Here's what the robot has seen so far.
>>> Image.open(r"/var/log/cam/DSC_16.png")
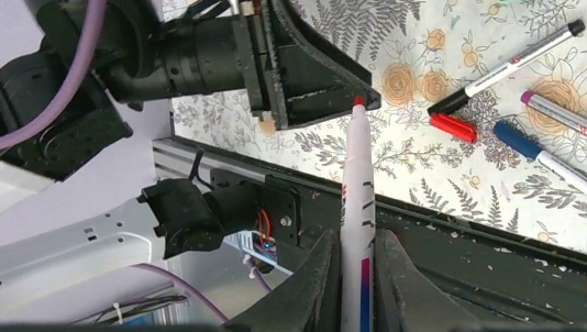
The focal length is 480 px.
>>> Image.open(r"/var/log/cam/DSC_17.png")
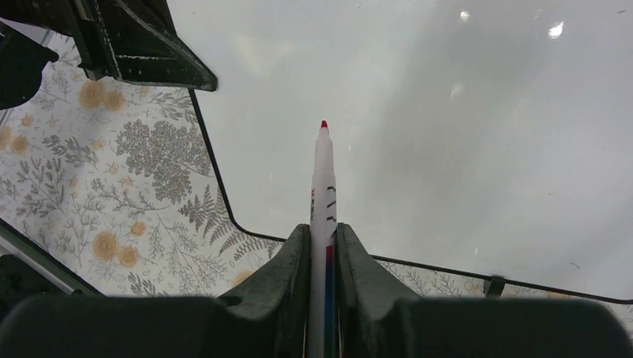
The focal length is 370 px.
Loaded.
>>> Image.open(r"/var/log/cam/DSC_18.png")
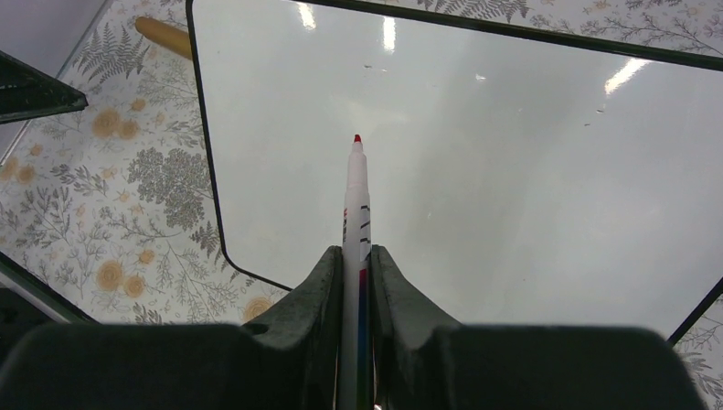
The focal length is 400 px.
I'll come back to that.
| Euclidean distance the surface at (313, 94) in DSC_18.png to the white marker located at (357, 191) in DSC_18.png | 17.3 cm |
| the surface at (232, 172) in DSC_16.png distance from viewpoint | 68.8 cm |
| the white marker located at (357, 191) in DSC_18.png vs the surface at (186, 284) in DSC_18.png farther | The surface at (186, 284) in DSC_18.png |
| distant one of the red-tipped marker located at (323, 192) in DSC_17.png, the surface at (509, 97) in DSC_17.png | The surface at (509, 97) in DSC_17.png |
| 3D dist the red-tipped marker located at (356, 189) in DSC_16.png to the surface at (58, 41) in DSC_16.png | 26.5 cm |
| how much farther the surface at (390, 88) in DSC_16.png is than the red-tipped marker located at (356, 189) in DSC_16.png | 30.7 cm |
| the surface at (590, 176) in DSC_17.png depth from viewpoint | 28.3 cm |
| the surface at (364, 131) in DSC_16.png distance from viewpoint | 16.1 cm |
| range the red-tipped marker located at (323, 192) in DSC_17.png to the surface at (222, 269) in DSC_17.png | 34.7 cm |
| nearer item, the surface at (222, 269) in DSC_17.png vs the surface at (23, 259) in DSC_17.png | The surface at (222, 269) in DSC_17.png |
